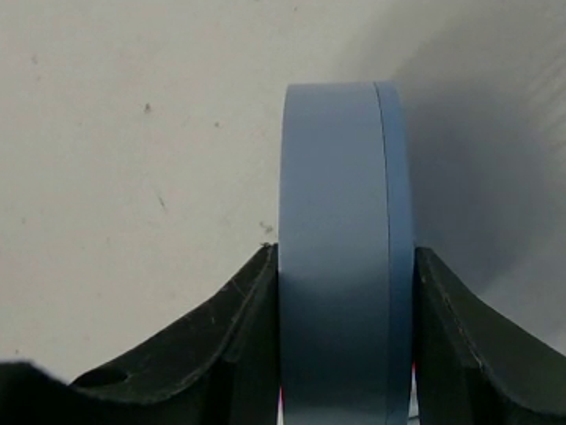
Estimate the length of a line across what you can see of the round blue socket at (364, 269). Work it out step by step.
Physical size ≈ 2.7 cm
Endpoints: (280, 269), (412, 269)
Size in pixels = 412 - 280 = 132 px
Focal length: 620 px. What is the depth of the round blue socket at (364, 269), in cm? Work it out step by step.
Depth = focal length · physical size / size in pixels = 620 · 2.7 / 132 = 12.7 cm
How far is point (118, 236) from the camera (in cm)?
29.0
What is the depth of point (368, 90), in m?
0.150
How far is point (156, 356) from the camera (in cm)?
8.3
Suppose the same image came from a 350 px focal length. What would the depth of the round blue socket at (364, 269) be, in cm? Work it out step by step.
Depth = focal length · physical size / size in pixels = 350 · 2.7 / 132 = 7.2 cm
